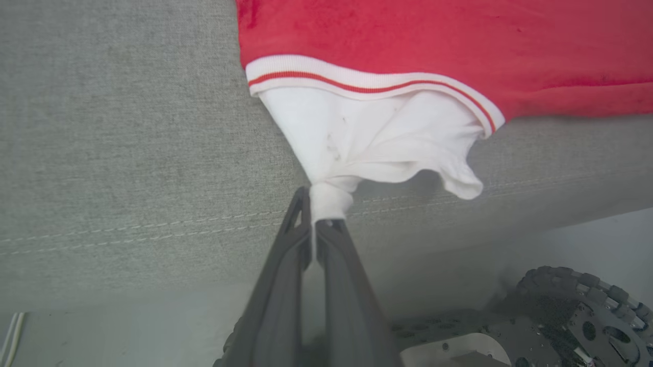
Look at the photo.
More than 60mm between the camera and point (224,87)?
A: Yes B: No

A

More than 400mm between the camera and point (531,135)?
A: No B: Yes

A

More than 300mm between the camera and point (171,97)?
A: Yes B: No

B

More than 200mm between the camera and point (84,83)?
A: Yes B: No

B

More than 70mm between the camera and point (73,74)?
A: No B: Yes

B

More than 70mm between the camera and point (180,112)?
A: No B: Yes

B

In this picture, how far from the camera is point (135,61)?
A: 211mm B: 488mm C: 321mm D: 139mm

D

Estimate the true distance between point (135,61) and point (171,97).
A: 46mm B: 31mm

B

